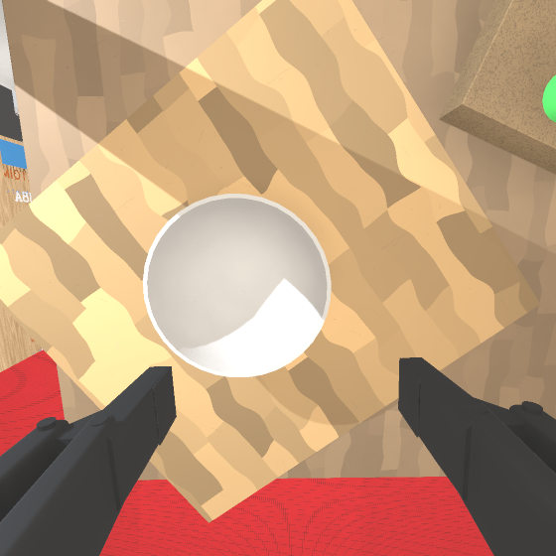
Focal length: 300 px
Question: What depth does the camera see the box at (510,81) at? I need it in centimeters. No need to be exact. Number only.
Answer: 22

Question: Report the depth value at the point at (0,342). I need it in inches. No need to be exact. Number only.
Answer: 23

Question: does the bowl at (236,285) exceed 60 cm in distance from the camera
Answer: no

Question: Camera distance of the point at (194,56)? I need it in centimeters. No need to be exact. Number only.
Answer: 24

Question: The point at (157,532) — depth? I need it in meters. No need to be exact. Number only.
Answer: 1.42

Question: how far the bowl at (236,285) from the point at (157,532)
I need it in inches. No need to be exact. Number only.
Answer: 69

